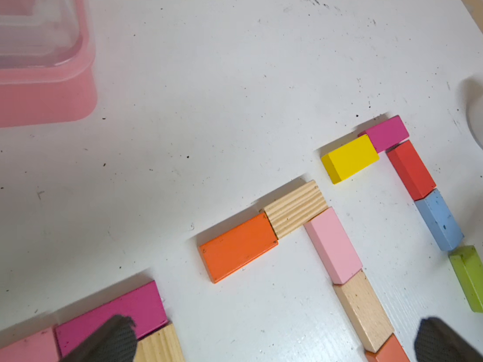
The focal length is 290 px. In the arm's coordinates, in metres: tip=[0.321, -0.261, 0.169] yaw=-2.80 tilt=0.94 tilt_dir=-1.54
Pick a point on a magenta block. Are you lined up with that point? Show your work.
Magenta block: pixel (136, 305)
Spot straight below the gripper: (201, 313)
Offset right in the image ~ -0.046 m
Offset up in the image ~ 0.006 m
Image right, in the arm's axes = (cos(yaw), sin(yaw)) = (cos(-2.80), sin(-2.80)) = (-0.942, -0.335)
Image up, in the arm's axes = (-sin(yaw), cos(yaw)) = (0.335, -0.942)
Move = offset right * image right + offset up * image up = -0.046 * (-0.942, -0.335) + 0.006 * (0.335, -0.942) = (0.045, 0.010) m
Target = tip + move = (0.321, -0.261) + (0.045, 0.010) = (0.366, -0.251) m
Length of the move = sqrt(0.045**2 + 0.010**2) = 0.046 m
Lined up (within 0.02 m)? 0.046 >= 0.02, so no
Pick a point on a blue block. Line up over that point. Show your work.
Blue block: pixel (432, 206)
Spot straight below the gripper: (201, 313)
Offset right in the image ~ 0.243 m
Offset up in the image ~ 0.099 m
Image right, in the arm's axes = (cos(yaw), sin(yaw)) = (cos(-2.80), sin(-2.80)) = (-0.942, -0.335)
Image up, in the arm's axes = (-sin(yaw), cos(yaw)) = (0.335, -0.942)
Move = offset right * image right + offset up * image up = 0.243 * (-0.942, -0.335) + 0.099 * (0.335, -0.942) = (-0.196, -0.175) m
Target = tip + move = (0.321, -0.261) + (-0.196, -0.175) = (0.125, -0.436) m
Length of the move = sqrt((-0.196)**2 + (-0.175)**2) = 0.263 m
Already lined up (within 0.02 m)? 0.263 >= 0.02, so no
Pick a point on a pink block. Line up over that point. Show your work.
Pink block: pixel (338, 256)
Spot straight below the gripper: (201, 313)
Offset right in the image ~ 0.115 m
Offset up in the image ~ 0.043 m
Image right, in the arm's axes = (cos(yaw), sin(yaw)) = (cos(-2.80), sin(-2.80)) = (-0.942, -0.335)
Image up, in the arm's axes = (-sin(yaw), cos(yaw)) = (0.335, -0.942)
Move = offset right * image right + offset up * image up = 0.115 * (-0.942, -0.335) + 0.043 * (0.335, -0.942) = (-0.094, -0.079) m
Target = tip + move = (0.321, -0.261) + (-0.094, -0.079) = (0.227, -0.340) m
Length of the move = sqrt((-0.094)**2 + (-0.079)**2) = 0.123 m
Already lined up (within 0.02 m)? 0.123 >= 0.02, so no
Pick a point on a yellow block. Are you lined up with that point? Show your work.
Yellow block: pixel (356, 155)
Spot straight below the gripper: (201, 313)
Offset right in the image ~ 0.143 m
Offset up in the image ~ 0.139 m
Image right, in the arm's axes = (cos(yaw), sin(yaw)) = (cos(-2.80), sin(-2.80)) = (-0.942, -0.335)
Image up, in the arm's axes = (-sin(yaw), cos(yaw)) = (0.335, -0.942)
Move = offset right * image right + offset up * image up = 0.143 * (-0.942, -0.335) + 0.139 * (0.335, -0.942) = (-0.088, -0.179) m
Target = tip + move = (0.321, -0.261) + (-0.088, -0.179) = (0.233, -0.440) m
Length of the move = sqrt((-0.088)**2 + (-0.179)**2) = 0.199 m
Lined up (within 0.02 m)? 0.199 >= 0.02, so no
